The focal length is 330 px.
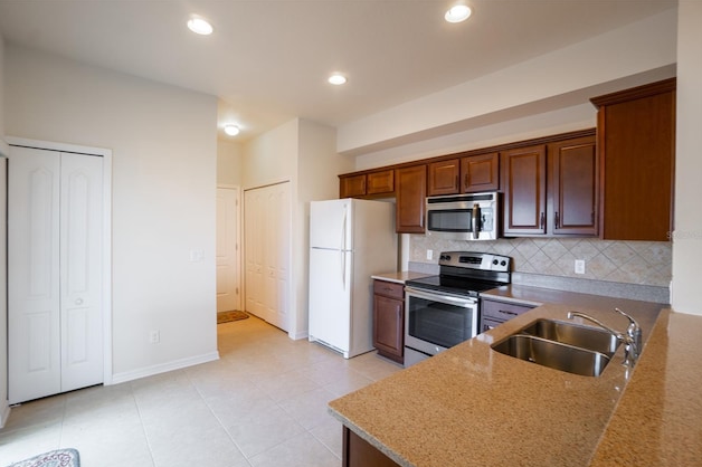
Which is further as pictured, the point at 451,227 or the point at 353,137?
the point at 353,137

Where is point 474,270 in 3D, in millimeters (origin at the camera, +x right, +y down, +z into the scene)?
(1239, 375, 3340)

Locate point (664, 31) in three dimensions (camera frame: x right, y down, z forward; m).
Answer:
(1.94, -1.25, 2.07)

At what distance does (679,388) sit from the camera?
0.80m

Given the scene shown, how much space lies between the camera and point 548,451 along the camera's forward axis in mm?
797

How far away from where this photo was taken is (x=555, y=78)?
2523mm

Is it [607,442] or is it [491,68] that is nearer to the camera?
[607,442]

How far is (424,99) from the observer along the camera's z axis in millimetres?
3434

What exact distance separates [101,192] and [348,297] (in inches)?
98.7

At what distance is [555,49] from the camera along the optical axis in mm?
2504

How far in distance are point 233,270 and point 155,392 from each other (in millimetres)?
2817

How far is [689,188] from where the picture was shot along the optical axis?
1561 mm

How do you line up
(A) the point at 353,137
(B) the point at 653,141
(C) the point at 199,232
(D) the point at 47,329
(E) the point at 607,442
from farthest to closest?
(A) the point at 353,137 > (C) the point at 199,232 > (D) the point at 47,329 > (B) the point at 653,141 > (E) the point at 607,442

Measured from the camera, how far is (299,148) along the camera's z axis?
4.15 metres

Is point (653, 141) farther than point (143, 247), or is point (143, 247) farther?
point (143, 247)

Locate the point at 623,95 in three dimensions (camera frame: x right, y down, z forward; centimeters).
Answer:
(164, -83, 202)

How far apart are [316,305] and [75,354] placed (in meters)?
2.29

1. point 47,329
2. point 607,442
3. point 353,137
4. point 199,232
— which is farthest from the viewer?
point 353,137

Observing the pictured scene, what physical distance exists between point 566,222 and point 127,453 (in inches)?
135

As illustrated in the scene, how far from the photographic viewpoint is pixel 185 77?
3.07 meters

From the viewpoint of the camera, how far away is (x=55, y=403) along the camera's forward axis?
8.58ft

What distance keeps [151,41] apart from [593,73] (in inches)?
126

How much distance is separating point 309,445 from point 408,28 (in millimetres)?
2892
